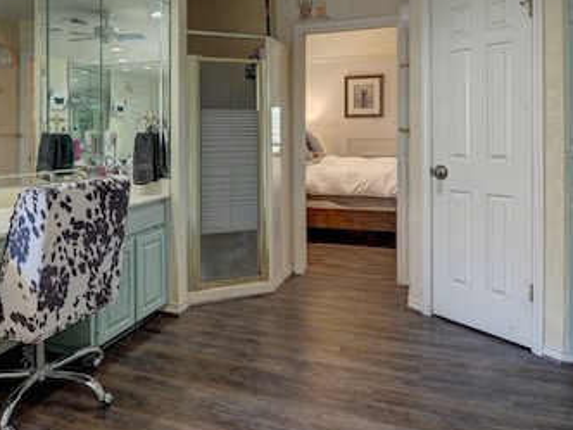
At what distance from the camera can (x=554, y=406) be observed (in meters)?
2.24

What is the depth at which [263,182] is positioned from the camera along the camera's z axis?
3501 millimetres

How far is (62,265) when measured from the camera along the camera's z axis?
169 centimetres

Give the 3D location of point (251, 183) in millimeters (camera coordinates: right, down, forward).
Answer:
(-300, -266, 3491)

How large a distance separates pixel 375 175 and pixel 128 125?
300 cm

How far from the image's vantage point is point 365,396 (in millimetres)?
2235

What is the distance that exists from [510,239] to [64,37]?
9.64 feet

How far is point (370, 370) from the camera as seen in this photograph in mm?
2473

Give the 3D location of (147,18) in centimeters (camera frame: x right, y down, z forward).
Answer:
(-99, -140, 288)

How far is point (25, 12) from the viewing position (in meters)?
2.23

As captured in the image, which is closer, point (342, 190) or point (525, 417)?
point (525, 417)

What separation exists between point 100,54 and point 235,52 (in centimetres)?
122

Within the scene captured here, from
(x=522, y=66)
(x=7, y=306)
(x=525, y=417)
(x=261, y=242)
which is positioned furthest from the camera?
(x=261, y=242)

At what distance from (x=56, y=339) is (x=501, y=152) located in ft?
8.92

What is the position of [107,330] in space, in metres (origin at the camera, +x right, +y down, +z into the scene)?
(-0.99, 0.61, 2.43)

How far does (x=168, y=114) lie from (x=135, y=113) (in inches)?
9.5

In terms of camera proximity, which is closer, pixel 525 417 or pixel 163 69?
pixel 525 417

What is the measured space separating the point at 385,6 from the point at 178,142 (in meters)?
2.01

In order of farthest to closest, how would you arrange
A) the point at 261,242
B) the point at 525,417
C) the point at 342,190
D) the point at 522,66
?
the point at 342,190
the point at 261,242
the point at 522,66
the point at 525,417

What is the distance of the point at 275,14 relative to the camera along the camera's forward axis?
12.3 ft

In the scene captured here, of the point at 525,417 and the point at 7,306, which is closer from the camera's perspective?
the point at 7,306

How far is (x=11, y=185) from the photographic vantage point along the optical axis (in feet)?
7.60

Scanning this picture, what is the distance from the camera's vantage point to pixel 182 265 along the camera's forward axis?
10.1ft
